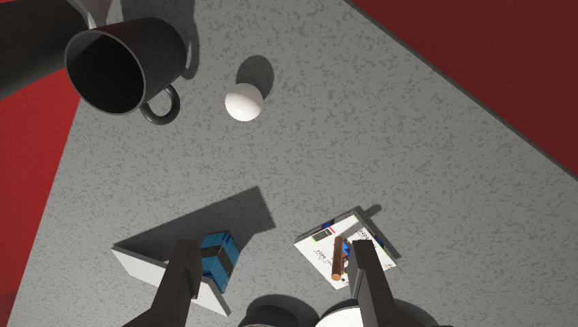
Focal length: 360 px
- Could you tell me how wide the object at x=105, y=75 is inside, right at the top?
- about 7.6cm
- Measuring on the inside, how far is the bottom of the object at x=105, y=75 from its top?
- about 9.6cm
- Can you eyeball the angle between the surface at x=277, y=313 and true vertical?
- about 20 deg
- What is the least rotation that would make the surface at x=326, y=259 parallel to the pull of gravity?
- about 90 deg
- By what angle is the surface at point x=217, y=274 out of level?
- about 89 deg
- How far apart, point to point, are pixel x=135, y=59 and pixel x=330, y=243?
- about 34.7cm
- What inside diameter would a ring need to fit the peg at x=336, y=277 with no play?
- about 1.2cm
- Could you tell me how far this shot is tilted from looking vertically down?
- about 32 deg
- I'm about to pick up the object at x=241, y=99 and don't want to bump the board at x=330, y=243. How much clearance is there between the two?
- about 18.3cm
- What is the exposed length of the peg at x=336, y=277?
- about 6.9cm
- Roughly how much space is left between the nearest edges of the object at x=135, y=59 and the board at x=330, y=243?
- about 24.3cm
